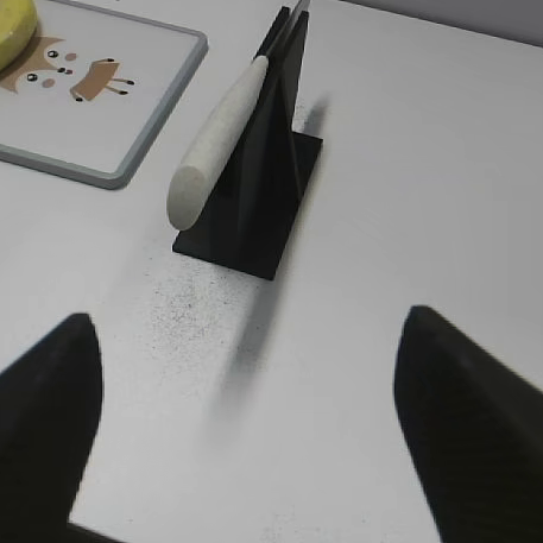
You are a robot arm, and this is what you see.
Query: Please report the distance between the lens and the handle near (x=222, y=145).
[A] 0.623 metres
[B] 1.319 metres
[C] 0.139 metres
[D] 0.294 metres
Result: D
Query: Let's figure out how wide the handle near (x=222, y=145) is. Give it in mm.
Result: 20 millimetres.
